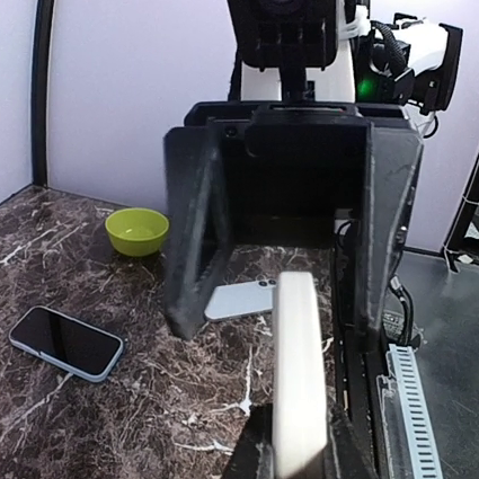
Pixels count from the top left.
Question: left/right distance from the fingertips to the white-rimmed phone
Tell me briefly.
Answer: About 28.6 cm left, I think.

Question: How far away along the pointing direction is the white-rimmed phone from the gripper fingertips? Tell me briefly.
Answer: Around 25.1 cm forward.

